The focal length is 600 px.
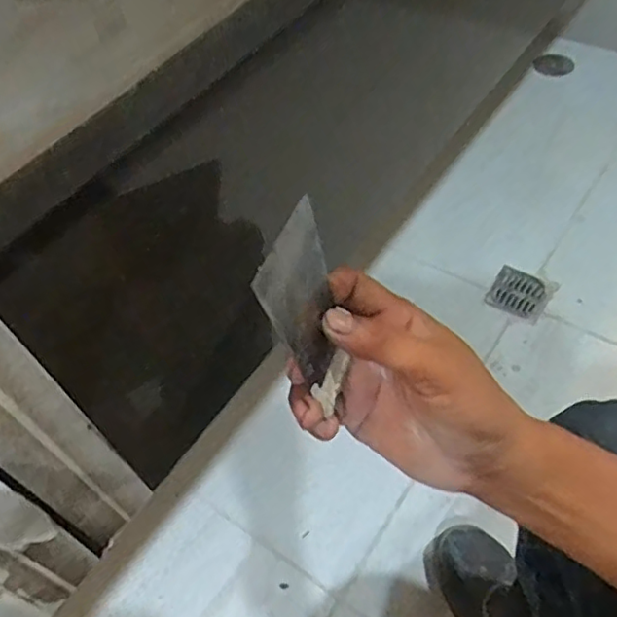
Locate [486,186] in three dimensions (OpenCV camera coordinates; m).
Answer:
(0.373, -0.257, 1.265)

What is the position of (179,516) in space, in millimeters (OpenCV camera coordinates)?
(-197, 318, 921)

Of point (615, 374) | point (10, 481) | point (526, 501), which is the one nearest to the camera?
point (10, 481)

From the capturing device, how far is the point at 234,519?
0.923m

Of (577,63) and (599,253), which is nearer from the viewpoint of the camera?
(599,253)

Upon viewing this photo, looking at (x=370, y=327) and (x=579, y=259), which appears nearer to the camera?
(x=370, y=327)

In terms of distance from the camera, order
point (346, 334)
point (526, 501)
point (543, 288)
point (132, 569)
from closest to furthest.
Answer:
point (346, 334) → point (526, 501) → point (132, 569) → point (543, 288)

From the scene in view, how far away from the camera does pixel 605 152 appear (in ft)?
4.283

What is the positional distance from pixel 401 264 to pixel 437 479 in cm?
95.7

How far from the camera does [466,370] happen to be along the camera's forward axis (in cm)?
29.6

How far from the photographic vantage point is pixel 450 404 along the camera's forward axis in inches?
11.28

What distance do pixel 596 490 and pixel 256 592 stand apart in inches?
25.75

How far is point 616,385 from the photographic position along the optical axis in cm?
98.8

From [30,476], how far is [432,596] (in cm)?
72.8

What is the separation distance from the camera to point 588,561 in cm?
33.4

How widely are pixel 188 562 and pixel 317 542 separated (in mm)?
192

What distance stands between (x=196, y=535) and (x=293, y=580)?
0.533 ft

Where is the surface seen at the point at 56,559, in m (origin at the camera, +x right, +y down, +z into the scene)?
(-0.113, 0.113, 0.271)

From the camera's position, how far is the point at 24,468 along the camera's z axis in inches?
9.01

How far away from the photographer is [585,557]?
1.093ft

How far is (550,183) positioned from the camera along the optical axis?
1.255 m

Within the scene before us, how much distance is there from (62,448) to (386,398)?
168 mm

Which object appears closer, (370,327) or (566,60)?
(370,327)
